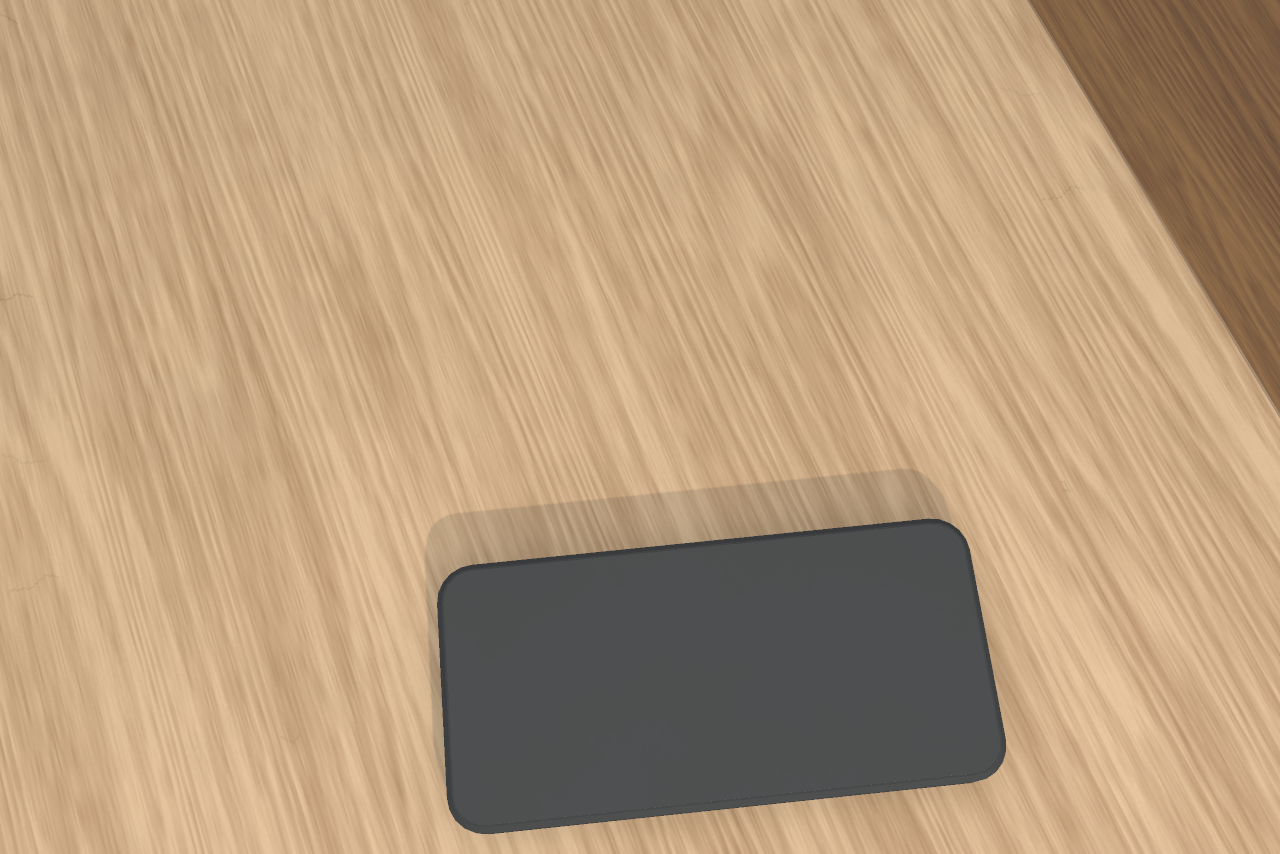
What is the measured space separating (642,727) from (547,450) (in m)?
0.08

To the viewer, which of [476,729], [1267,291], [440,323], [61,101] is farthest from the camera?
[1267,291]

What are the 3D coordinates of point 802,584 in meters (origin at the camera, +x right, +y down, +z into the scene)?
(0.043, 0.042, 0.342)

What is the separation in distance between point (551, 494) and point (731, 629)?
0.207 ft

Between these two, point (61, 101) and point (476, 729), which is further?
point (61, 101)

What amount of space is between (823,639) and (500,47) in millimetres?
210

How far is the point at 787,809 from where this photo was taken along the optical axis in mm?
331

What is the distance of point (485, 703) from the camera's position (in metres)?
0.33

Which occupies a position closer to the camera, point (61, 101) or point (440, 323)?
point (440, 323)

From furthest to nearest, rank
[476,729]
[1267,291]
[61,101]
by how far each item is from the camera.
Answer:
1. [1267,291]
2. [61,101]
3. [476,729]

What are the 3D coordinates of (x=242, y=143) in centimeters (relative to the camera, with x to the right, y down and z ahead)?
(-12.2, -8.7, 39.7)

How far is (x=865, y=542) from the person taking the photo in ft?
1.13

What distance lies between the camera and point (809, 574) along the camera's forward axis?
1.126ft

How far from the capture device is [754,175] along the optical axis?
0.39 meters

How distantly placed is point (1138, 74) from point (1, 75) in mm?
1259

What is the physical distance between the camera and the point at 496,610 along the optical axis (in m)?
0.34

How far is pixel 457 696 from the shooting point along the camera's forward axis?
33.3 centimetres

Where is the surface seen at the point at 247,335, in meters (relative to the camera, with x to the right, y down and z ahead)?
(-0.114, -0.027, 0.376)

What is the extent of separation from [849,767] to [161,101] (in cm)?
28.6

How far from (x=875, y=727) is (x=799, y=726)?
0.02 m

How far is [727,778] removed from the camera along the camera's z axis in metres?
0.33

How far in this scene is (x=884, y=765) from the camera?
327 mm

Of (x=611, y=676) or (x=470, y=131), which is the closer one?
(x=611, y=676)
